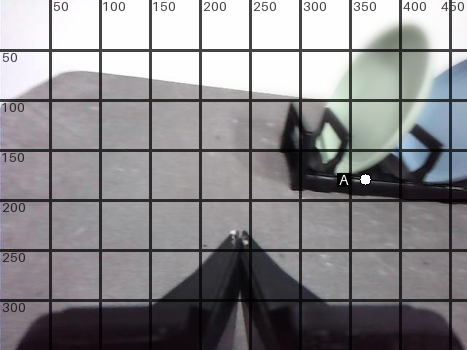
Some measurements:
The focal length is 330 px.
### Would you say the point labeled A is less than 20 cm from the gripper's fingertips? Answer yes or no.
no

